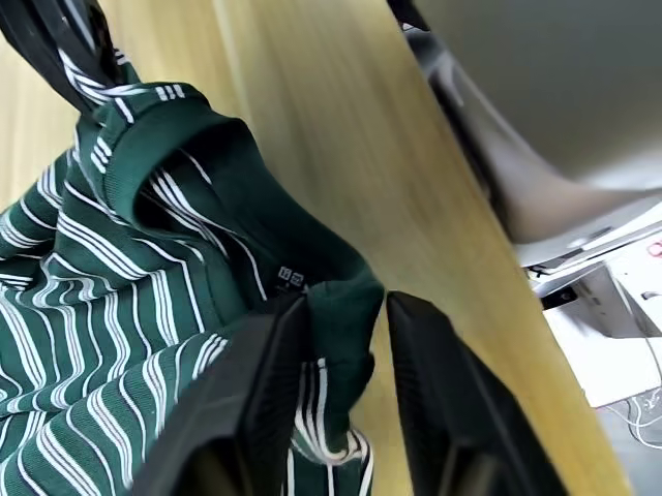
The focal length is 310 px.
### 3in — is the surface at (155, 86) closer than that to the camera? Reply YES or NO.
NO.

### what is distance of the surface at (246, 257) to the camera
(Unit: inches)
Approx. 5.0in.

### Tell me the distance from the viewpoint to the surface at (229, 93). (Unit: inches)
Approx. 7.8in.

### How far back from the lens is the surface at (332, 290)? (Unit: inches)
Approx. 3.7in.

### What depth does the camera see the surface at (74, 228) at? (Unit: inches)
Approx. 5.5in.

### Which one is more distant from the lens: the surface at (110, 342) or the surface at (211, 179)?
The surface at (110, 342).

